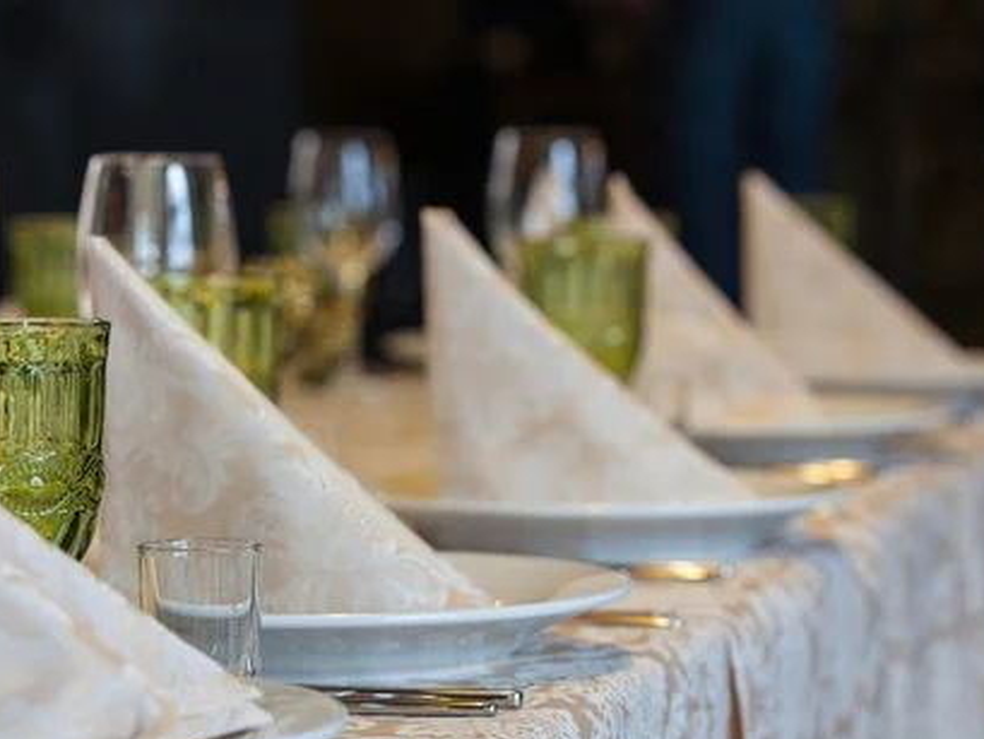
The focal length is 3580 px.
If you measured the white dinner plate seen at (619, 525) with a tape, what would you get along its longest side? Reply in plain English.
In the real world, the longest dimension of the white dinner plate seen at (619, 525) is about 0.22 m.
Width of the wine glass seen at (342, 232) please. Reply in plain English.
Width-wise, the wine glass seen at (342, 232) comes in at 0.08 m.
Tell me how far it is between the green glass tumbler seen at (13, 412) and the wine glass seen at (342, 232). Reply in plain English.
distance from the green glass tumbler seen at (13, 412) to the wine glass seen at (342, 232) is roughly 1.41 m
